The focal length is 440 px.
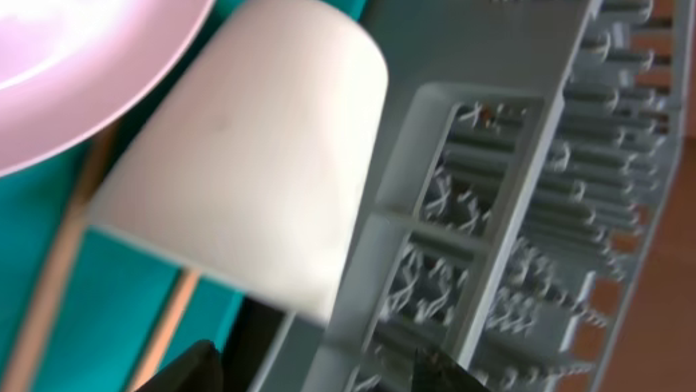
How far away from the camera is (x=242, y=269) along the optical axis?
0.107 metres

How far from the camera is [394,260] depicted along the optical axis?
0.524ft

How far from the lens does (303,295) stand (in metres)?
0.116

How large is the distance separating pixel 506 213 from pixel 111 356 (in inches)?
5.66

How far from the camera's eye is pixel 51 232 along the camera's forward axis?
0.123 meters

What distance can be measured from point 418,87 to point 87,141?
0.383 ft

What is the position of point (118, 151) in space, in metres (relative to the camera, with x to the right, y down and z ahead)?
(-0.071, -0.014, 0.130)

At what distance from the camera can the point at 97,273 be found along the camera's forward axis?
13.7cm

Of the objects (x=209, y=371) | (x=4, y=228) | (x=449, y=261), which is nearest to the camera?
(x=209, y=371)

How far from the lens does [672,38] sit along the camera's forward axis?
1.060 ft

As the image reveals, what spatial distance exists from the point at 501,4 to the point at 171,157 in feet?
0.420

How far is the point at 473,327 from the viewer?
0.445ft

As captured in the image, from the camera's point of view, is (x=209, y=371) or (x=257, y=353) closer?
(x=209, y=371)

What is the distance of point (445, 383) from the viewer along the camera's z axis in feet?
0.247

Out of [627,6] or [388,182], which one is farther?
[627,6]

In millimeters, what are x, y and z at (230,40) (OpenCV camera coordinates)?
(-33, -43, 119)

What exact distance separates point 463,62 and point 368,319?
100 millimetres

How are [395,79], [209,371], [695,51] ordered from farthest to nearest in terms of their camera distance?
[695,51] > [395,79] > [209,371]

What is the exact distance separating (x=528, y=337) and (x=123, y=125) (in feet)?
1.538

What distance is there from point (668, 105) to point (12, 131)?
48.5 centimetres

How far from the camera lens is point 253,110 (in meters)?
0.114

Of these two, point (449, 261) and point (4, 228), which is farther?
point (449, 261)

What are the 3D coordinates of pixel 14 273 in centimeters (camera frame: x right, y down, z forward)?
(-9.7, 2.2, 11.8)
